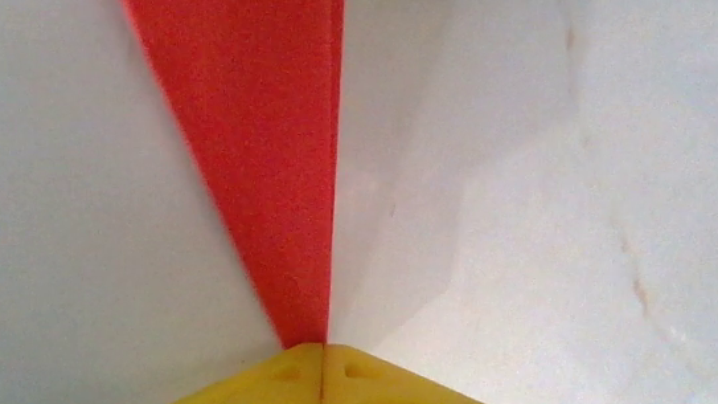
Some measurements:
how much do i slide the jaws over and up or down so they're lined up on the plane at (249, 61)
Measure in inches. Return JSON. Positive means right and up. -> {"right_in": -0.4, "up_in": 2.1}
